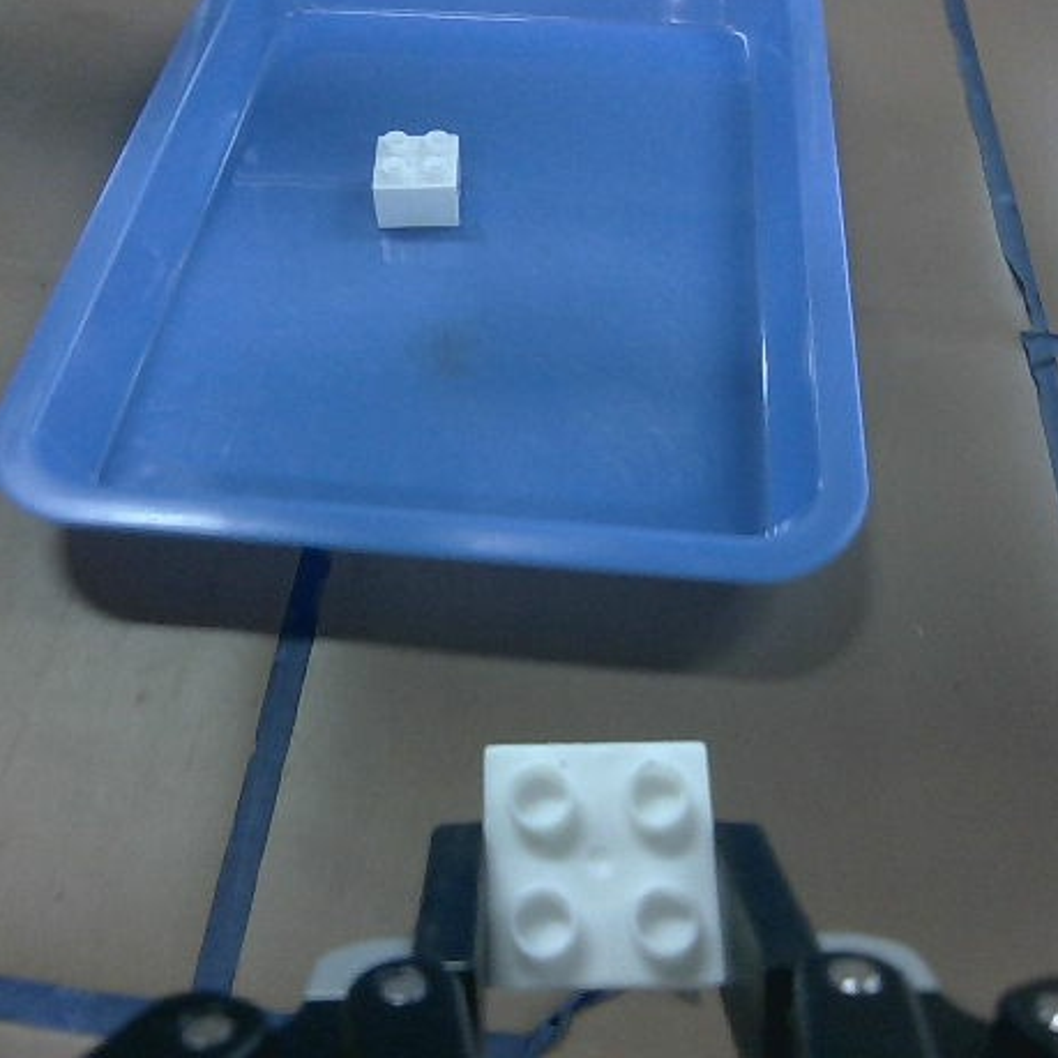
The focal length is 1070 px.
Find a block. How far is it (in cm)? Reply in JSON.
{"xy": [598, 828], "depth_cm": 14.6}
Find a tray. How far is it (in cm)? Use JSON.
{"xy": [598, 376], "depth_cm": 37.2}
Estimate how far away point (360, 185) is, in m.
0.43
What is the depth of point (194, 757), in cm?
29.4
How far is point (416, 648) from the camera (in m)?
0.31
